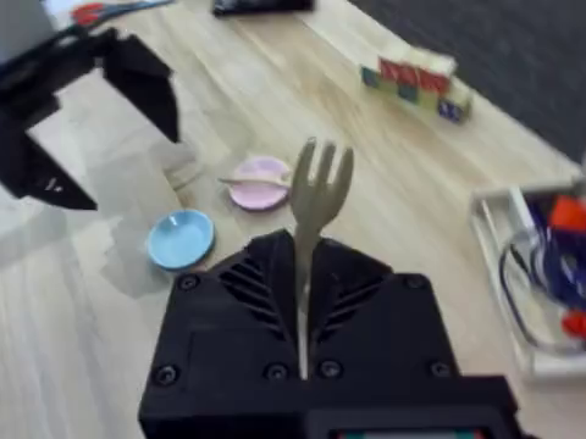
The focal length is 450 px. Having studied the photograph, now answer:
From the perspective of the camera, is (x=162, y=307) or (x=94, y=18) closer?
(x=162, y=307)

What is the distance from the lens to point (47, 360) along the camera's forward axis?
472 mm

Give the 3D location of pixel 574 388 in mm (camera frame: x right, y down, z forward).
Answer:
(241, 145, 381)

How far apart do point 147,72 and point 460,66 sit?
1834mm

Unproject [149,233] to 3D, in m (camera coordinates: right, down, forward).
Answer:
(-0.174, 0.017, 0.545)

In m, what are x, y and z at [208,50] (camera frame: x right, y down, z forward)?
(-0.140, -0.280, 0.736)

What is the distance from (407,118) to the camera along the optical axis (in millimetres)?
582

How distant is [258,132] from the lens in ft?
2.009

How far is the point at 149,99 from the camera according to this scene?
1.400 feet

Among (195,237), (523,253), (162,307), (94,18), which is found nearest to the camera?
(523,253)

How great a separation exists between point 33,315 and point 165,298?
0.154 m

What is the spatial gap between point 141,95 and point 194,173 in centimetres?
17.3

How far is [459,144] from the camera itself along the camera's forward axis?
54.5 cm

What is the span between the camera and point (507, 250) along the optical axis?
0.413 metres

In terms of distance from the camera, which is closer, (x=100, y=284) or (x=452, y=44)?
(x=100, y=284)

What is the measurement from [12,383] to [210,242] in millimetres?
245

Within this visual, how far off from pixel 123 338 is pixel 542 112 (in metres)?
1.768

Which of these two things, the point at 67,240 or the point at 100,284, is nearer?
the point at 100,284

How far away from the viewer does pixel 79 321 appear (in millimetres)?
492

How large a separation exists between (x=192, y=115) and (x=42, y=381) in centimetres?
38.8

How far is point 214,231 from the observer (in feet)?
1.743

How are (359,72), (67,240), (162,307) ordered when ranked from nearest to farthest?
(162,307) → (67,240) → (359,72)

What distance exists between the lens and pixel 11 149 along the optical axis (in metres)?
0.354
